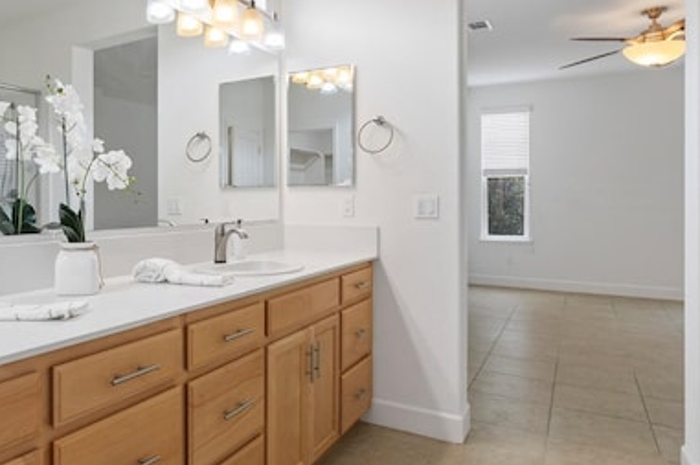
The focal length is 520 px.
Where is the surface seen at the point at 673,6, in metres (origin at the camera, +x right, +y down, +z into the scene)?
(2.49, -1.81, 4.59)

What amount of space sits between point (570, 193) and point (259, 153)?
5.18 metres

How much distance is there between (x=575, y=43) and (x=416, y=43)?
344 cm

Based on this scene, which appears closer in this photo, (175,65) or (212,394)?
(212,394)

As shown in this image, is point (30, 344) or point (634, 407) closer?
point (30, 344)

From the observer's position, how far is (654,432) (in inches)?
116

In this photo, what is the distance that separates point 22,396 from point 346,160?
2128 mm

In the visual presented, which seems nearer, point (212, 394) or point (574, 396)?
point (212, 394)

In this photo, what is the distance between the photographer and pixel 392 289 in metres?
2.77

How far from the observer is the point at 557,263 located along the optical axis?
7039 mm

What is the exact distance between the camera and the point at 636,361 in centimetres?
418

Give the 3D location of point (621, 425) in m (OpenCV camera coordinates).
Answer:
(1.34, 0.98, 3.01)

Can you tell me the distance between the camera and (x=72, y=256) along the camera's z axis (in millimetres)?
1439

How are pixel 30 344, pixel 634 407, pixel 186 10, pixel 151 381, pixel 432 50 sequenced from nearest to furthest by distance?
1. pixel 30 344
2. pixel 151 381
3. pixel 186 10
4. pixel 432 50
5. pixel 634 407

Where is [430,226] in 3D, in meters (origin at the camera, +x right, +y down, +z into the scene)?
(0.37, -0.03, 2.68)

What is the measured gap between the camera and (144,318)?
3.94 ft

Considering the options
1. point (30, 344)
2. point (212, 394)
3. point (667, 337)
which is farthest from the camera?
point (667, 337)

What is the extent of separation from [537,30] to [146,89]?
159 inches

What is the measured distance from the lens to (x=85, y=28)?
168 centimetres

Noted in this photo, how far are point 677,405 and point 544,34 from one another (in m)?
3.28

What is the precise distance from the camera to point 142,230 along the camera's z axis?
78.2 inches

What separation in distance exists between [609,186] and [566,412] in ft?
14.4

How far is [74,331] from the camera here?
40.8 inches
